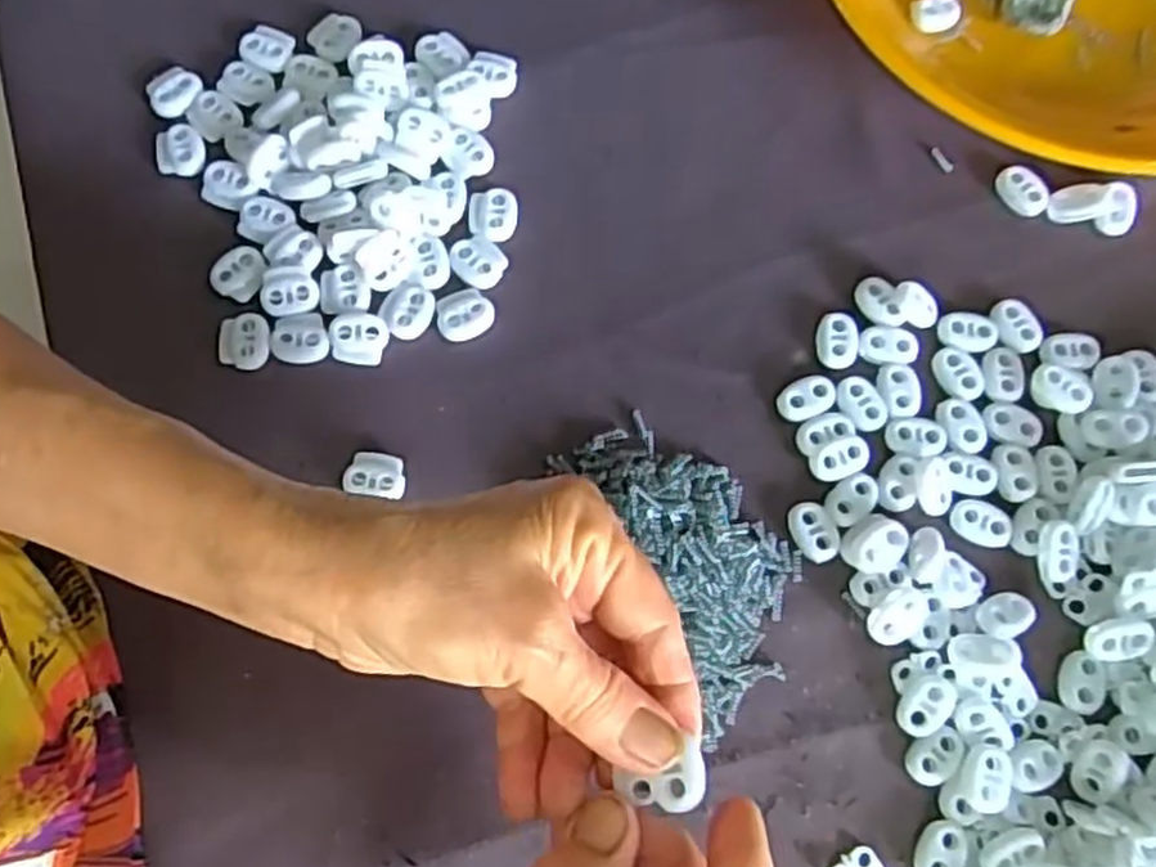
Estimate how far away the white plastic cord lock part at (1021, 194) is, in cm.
37.0
